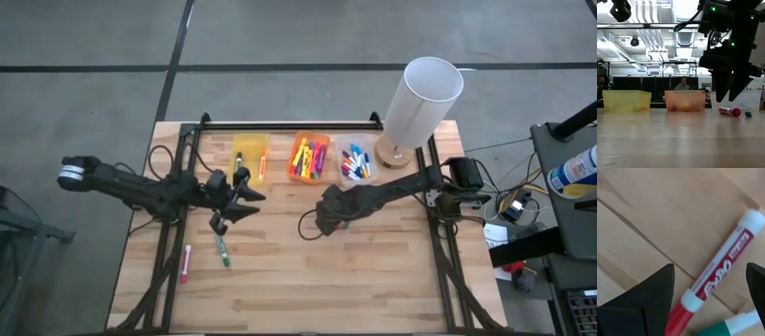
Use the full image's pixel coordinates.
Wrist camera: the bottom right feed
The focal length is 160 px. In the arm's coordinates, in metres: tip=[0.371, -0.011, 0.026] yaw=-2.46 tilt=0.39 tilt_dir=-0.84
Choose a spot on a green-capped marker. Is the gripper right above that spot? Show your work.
Green-capped marker: at (727, 325)
Where the gripper would land: (711, 266)
Error right in the picture ≈ 0.013 m
Error up in the picture ≈ -0.046 m
Picture right, in the arm's axes = (cos(yaw), sin(yaw)) = (cos(-2.46), sin(-2.46)) = (-0.777, -0.630)
Picture up, in the arm's axes = (-sin(yaw), cos(yaw)) = (0.630, -0.777)
Move = error right * picture right + error up * picture up = 0.013 * (-0.777, -0.630) + (-0.046) * (0.630, -0.777) = (-0.039, 0.028) m
Target = tip + move = (0.371, -0.011) + (-0.039, 0.028) = (0.332, 0.017) m
Length of the move = sqrt((-0.039)^2 + 0.028^2) = 0.048 m
Lined up (within 0.02 m)? 0.048 >= 0.02, so no
